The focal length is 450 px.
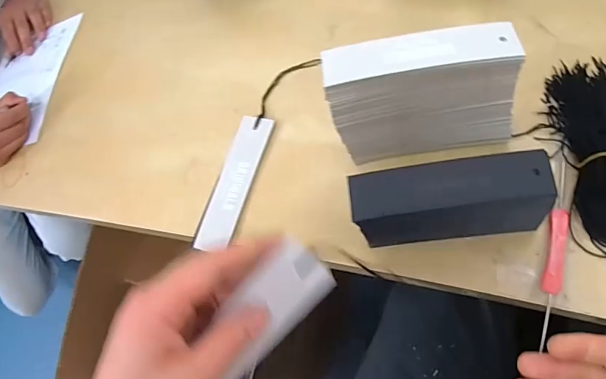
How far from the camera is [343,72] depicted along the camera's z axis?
0.275m

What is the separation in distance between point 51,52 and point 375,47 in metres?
0.503

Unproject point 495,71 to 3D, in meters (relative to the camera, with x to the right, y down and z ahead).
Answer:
(0.119, -0.081, 0.267)

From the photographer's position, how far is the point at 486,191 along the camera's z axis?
0.247 meters

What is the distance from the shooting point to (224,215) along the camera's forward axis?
14.69 inches

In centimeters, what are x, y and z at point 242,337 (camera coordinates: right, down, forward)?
(-3.3, 7.7, 22.9)

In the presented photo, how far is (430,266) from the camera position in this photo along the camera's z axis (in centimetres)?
31.7

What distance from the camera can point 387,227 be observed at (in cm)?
30.2

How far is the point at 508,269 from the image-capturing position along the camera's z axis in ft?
0.977

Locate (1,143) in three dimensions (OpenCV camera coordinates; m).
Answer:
(-0.363, -0.078, 0.459)

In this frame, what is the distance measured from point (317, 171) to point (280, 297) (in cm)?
14.9

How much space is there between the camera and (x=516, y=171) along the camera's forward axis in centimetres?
24.9

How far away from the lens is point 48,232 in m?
0.780

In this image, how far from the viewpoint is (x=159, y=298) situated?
20.7 cm

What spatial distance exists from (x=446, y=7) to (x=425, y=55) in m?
0.186

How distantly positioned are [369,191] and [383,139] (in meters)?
0.067
